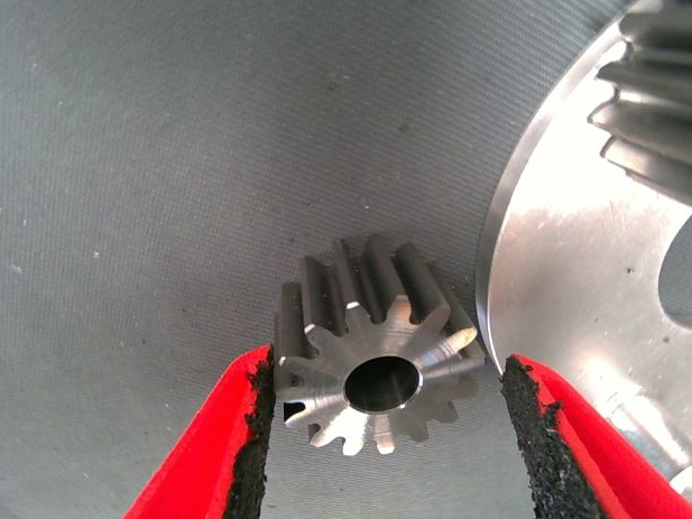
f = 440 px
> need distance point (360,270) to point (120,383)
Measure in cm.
Around 6.9 centimetres
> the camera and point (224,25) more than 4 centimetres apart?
Yes
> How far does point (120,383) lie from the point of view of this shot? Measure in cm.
Around 11.0 centimetres
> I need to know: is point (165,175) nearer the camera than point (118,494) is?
Yes
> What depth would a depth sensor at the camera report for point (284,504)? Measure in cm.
Around 14.1 centimetres
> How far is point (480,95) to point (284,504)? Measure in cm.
Around 13.4 centimetres
